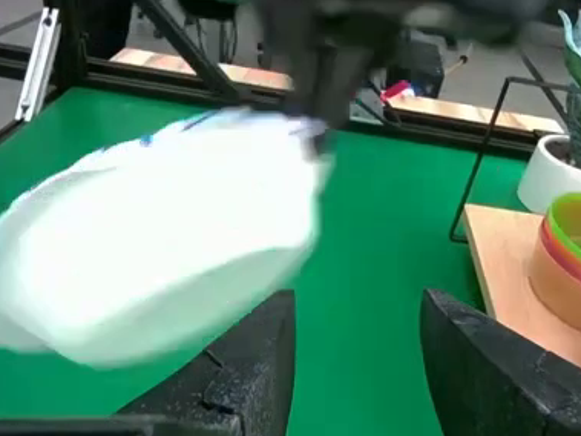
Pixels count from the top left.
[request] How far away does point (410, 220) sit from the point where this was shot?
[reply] 55.6 cm
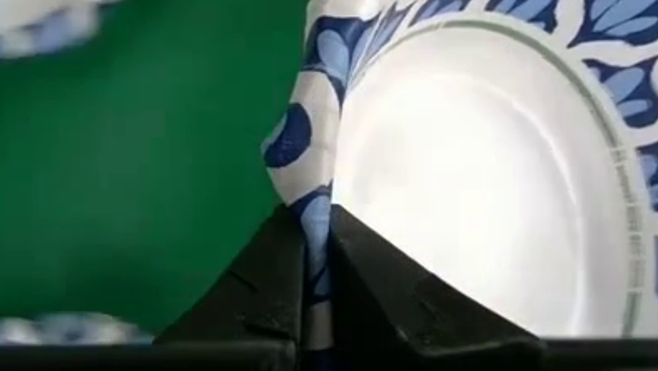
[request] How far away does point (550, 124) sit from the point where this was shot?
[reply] 17.6 cm
